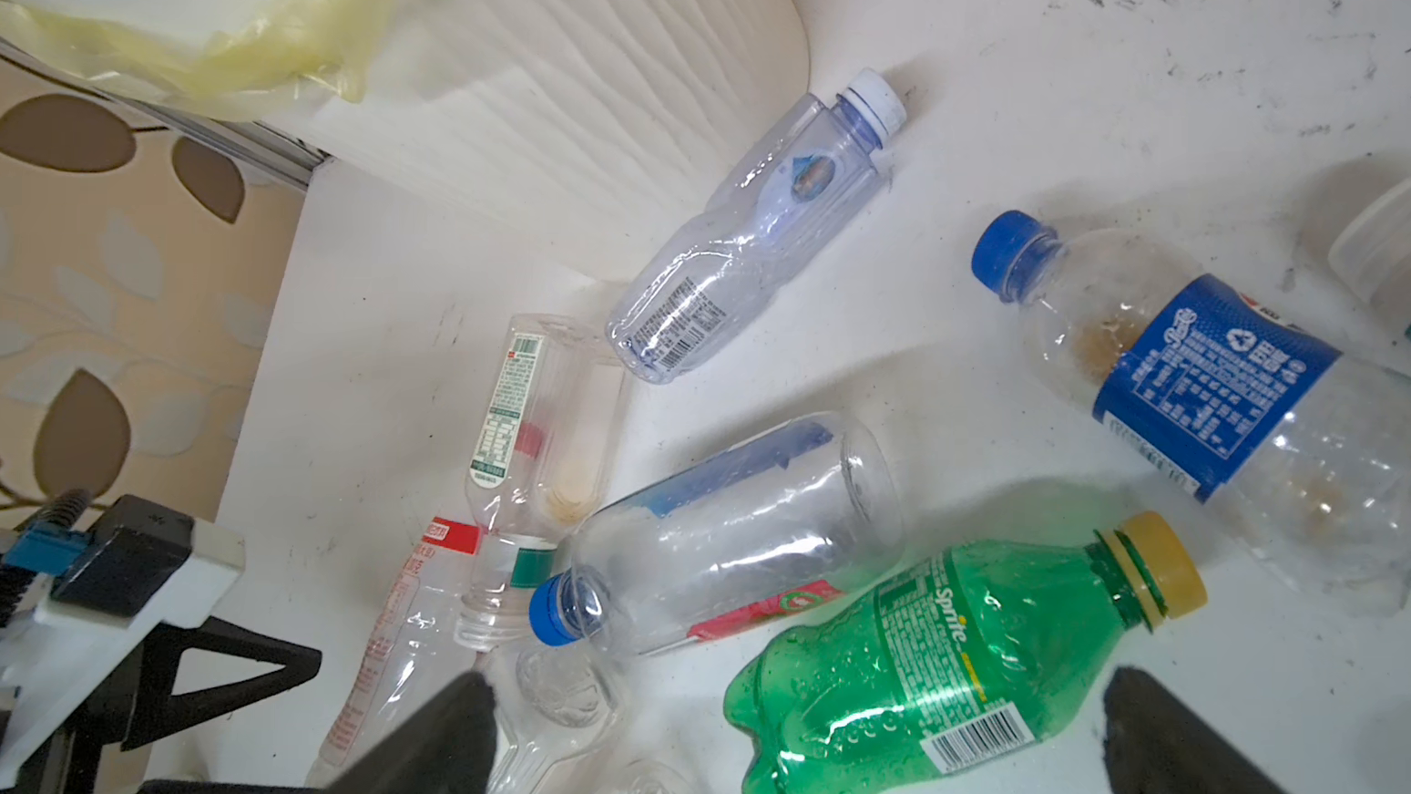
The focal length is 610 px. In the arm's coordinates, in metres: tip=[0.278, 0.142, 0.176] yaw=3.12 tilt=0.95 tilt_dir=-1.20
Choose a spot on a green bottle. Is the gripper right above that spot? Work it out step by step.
Green bottle: pixel (946, 675)
Going straight down, the gripper lands at: (972, 672)
Offset right in the image ≈ -0.008 m
Offset up in the image ≈ -0.001 m
Image right, in the arm's axes = (cos(yaw), sin(yaw)) = (cos(3.12), sin(3.12)) = (-1.000, 0.022)
Image up, in the arm's axes = (-sin(yaw), cos(yaw)) = (-0.022, -1.000)
Move = offset right × image right + offset up × image up = -0.008 × (-1.000, 0.022) + (-0.001) × (-0.022, -1.000) = (0.008, 0.001) m
New position = tip + move = (0.278, 0.142) + (0.008, 0.001) = (0.286, 0.143) m
Length of the move = √(0.008² + 0.001²) = 0.008 m
Lined up (within 0.02 m)? 0.008 < 0.02, so yes
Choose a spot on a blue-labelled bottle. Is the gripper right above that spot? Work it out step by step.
Blue-labelled bottle: pixel (1311, 443)
Going straight down, the gripper lands at: (972, 672)
Offset right in the image ≈ 0.096 m
Offset up in the image ≈ 0.055 m
Image right, in the arm's axes = (cos(yaw), sin(yaw)) = (cos(3.12), sin(3.12)) = (-1.000, 0.022)
Image up, in the arm's axes = (-sin(yaw), cos(yaw)) = (-0.022, -1.000)
Move = offset right × image right + offset up × image up = 0.096 × (-1.000, 0.022) + 0.055 × (-0.022, -1.000) = (-0.097, -0.053) m
New position = tip + move = (0.278, 0.142) + (-0.097, -0.053) = (0.181, 0.089) m
Length of the move = √((-0.097)² + (-0.053)²) = 0.111 m
Lined up (within 0.02 m)? 0.111 ≥ 0.02, so no
